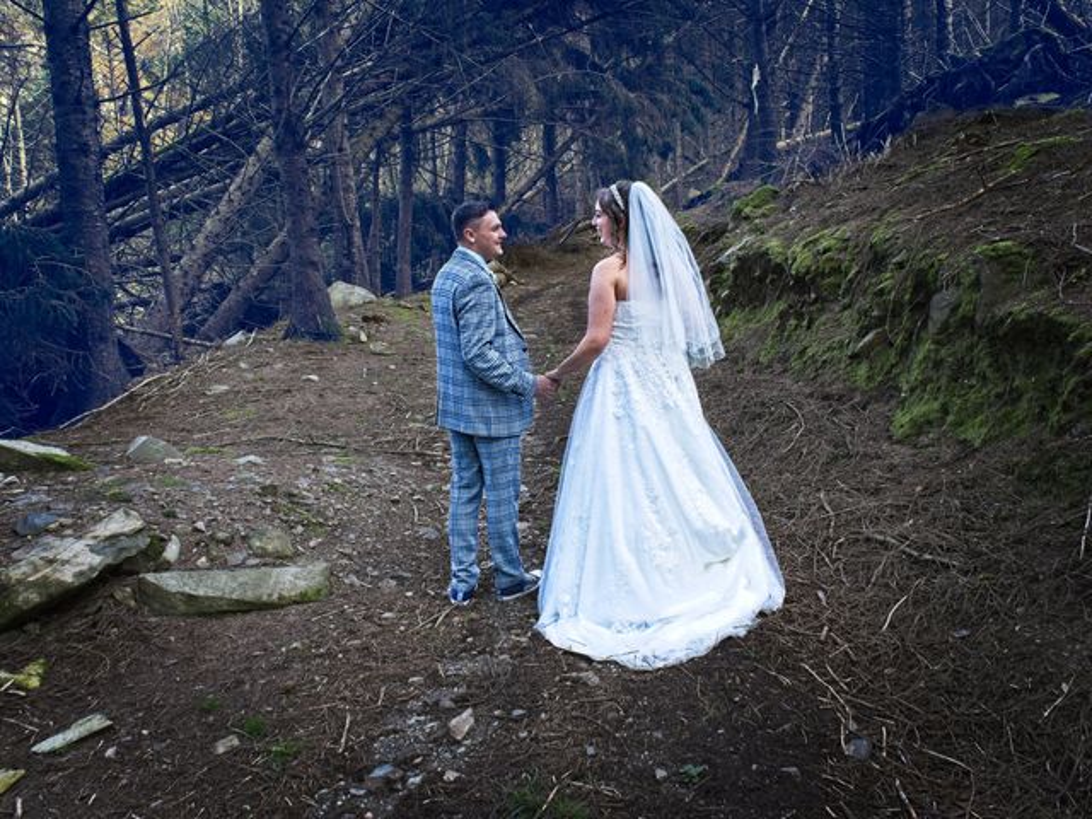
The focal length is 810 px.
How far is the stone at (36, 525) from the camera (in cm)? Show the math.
Opposite edges: (14, 525), (56, 522)
True span ≈ 23.6 cm
Apparent span = √((56 − 14)² + (525 − 522)²) = 42 px
Depth = focal length × true span / apparent span = 810 × 23.6 / 42 = 455.1 cm
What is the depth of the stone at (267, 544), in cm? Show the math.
Opposite edges: (246, 542), (292, 542)
True span ≈ 28.3 cm
Apparent span = 292 − 246 = 46 px
Depth = focal length × true span / apparent span = 810 × 28.3 / 46 = 498.3 cm
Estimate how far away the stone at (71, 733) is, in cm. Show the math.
Opposite edges: (34, 752), (107, 717)
True span ≈ 33.4 cm
Apparent span = √((107 − 34)² + (752 − 717)²) = 81 px
Depth = focal length × true span / apparent span = 810 × 33.4 / 81 = 334.0 cm
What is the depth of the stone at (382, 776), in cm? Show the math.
Opposite edges: (364, 782), (400, 770)
True span ≈ 14.5 cm
Apparent span = √((400 − 364)² + (782 − 770)²) = 38 px
Depth = focal length × true span / apparent span = 810 × 14.5 / 38 = 309.1 cm
